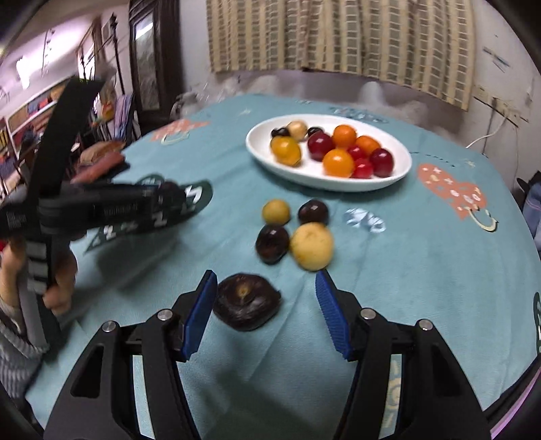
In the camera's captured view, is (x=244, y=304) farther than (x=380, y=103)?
No

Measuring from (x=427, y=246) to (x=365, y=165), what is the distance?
12.4 cm

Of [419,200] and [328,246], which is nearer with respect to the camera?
[328,246]

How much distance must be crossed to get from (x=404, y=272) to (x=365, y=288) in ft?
0.14

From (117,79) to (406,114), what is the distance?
2457mm

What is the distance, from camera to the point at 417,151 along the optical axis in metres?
0.32

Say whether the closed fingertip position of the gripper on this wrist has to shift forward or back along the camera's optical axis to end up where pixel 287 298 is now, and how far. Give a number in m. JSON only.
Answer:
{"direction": "forward", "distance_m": 0.022}

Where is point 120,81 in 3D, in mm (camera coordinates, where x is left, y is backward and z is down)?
(1466, -1315, -1386)

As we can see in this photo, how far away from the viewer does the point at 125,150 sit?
40.2 cm

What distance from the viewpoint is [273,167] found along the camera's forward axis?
233 mm

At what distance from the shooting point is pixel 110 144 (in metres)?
1.35

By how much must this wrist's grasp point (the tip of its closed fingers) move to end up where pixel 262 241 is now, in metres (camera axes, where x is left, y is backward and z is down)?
(0.005, -0.041, -0.020)

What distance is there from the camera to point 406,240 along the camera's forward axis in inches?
6.95

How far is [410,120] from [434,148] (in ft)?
2.13

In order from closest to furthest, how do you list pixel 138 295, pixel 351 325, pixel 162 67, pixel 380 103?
pixel 351 325 → pixel 138 295 → pixel 380 103 → pixel 162 67

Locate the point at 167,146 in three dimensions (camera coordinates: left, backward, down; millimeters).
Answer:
(204, -369, -152)

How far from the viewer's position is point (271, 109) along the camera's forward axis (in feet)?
1.66

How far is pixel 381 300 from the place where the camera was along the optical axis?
0.14 metres

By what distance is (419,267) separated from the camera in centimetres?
15.3

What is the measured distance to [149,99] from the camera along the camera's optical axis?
1296mm

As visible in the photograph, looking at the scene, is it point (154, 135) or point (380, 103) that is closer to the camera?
point (154, 135)

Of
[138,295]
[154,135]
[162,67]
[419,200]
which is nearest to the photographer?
[138,295]

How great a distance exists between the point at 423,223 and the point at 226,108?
58.4 centimetres

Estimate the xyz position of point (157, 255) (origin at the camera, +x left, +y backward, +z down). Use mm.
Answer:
(110, -183, 33)

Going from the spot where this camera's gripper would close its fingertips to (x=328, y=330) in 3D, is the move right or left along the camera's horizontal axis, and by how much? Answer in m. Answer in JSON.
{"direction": "right", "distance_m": 0.042}

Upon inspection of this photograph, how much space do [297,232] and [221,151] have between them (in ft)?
0.74

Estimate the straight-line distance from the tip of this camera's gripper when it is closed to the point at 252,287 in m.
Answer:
0.01
